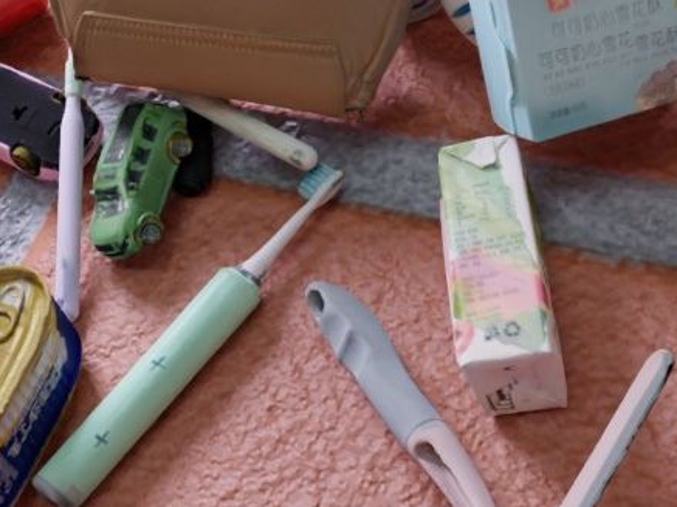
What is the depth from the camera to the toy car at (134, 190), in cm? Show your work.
Edge pixels: (163, 102), (109, 258)
True size across the line of sight: about 9.0 cm
Apparent size = sqrt((163 - 109)^2 + (258 - 102)^2) = 165 px
Focal length: about 1420 px
Depth = focal length * true size / apparent size = 1420 * 9.0 / 165 = 77.5 cm
